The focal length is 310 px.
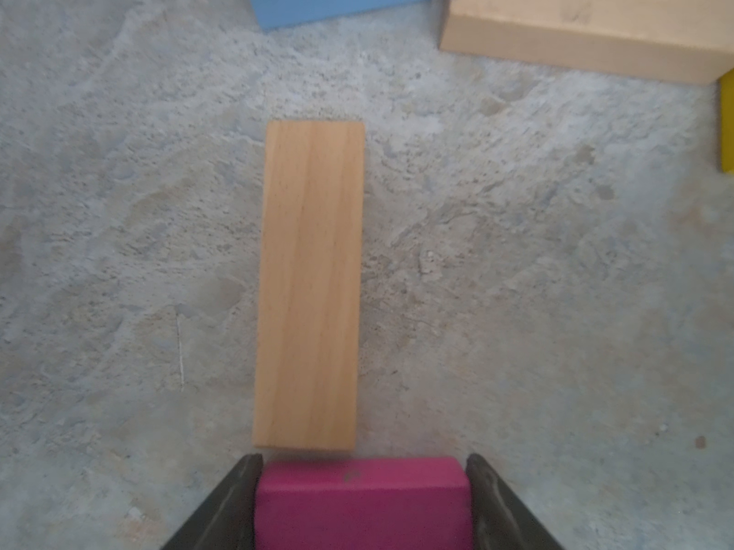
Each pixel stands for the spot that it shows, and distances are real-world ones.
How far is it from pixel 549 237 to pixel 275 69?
109mm

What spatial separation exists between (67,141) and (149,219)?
0.041 metres

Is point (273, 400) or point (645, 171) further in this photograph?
point (645, 171)

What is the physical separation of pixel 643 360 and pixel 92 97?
207 millimetres

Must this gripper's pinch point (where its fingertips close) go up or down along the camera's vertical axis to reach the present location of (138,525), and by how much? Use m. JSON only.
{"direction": "down", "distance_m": 0.023}

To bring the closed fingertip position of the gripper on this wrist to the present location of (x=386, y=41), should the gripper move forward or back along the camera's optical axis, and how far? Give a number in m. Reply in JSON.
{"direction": "forward", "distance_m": 0.019}

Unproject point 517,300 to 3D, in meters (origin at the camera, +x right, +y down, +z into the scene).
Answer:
(0.050, 0.008, 0.104)

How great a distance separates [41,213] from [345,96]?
0.372 feet

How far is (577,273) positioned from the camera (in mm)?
105

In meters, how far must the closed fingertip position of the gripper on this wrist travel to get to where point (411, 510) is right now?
0.020

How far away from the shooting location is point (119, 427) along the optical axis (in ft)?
0.329

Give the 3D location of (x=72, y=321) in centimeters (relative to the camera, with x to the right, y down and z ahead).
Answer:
(-10.2, 1.5, 10.4)

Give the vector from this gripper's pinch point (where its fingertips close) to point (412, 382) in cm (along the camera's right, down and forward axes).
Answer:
(1.6, -2.2, 0.9)

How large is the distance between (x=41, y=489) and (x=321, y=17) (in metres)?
0.178

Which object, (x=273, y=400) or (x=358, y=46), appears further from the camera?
(x=358, y=46)

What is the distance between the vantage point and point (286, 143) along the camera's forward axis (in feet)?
0.303

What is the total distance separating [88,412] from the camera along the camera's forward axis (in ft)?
0.331

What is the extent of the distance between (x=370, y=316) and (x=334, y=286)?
2.0 cm

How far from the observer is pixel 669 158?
0.108 m

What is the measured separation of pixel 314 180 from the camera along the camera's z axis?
9.2 centimetres

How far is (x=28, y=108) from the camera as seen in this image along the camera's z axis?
111 mm

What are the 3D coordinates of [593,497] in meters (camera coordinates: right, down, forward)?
(0.073, 0.067, 0.098)

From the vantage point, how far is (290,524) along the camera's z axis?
0.077m

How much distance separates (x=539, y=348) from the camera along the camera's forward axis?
0.102 meters
